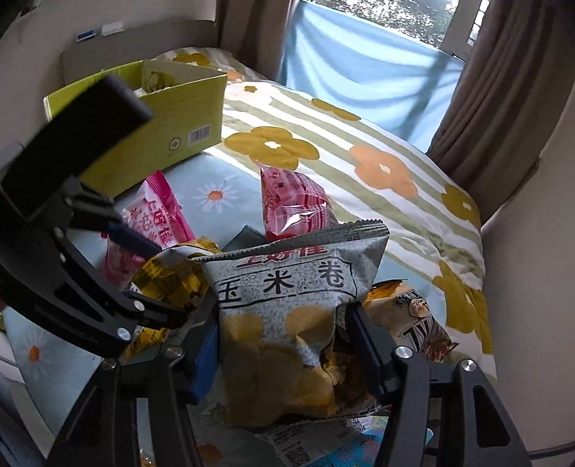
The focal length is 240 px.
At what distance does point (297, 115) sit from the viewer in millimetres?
904

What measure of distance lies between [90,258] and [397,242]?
0.598m

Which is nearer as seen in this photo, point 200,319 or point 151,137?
point 200,319

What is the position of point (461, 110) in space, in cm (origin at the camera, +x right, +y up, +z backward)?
(82.3, 60.0, -77.1)

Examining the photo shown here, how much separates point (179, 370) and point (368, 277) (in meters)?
0.097

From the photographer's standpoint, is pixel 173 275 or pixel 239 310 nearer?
pixel 239 310

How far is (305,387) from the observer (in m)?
0.079

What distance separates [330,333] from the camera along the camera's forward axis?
9.2cm

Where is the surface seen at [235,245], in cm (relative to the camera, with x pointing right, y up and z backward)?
(-5.5, -1.2, -24.5)

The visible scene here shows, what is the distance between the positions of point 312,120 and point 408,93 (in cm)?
67.1

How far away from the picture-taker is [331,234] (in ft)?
0.413

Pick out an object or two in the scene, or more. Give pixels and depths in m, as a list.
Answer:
- flowered pillow (362, 154): 0.805 m
- grey corn-roll bag (290, 311): 0.095 m
- yellow-green cardboard box (178, 115): 0.250 m

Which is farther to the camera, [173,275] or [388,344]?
[173,275]

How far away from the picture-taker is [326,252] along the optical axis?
117 millimetres

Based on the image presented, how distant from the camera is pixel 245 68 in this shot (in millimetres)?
1208

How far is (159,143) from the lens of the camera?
0.253m

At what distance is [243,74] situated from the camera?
118.2 cm
